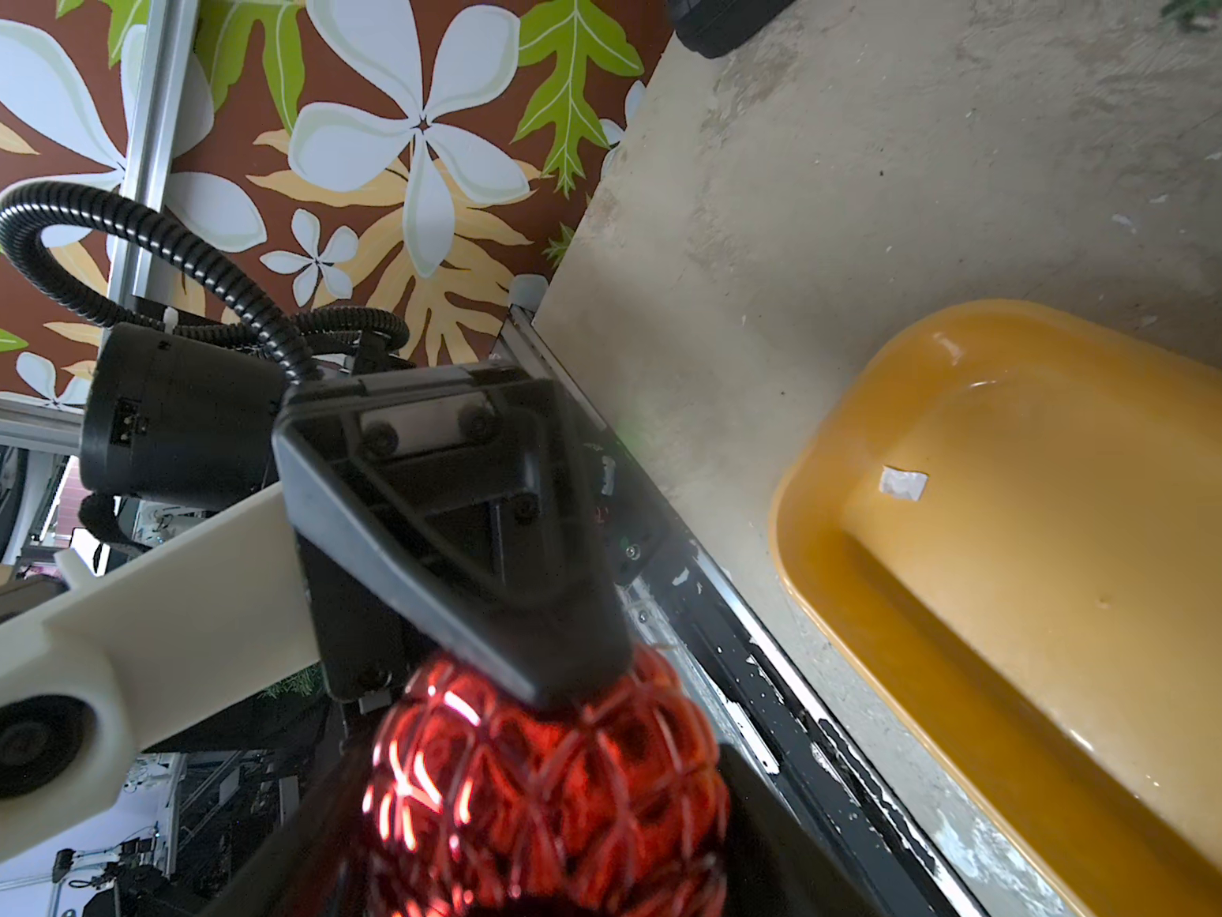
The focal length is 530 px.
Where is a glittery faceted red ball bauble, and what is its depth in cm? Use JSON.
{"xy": [547, 827], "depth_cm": 6.4}
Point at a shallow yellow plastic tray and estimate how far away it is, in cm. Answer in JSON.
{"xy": [1062, 606], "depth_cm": 25.0}
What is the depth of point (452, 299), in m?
0.68
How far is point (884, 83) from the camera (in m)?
0.36
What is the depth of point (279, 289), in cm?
59.1
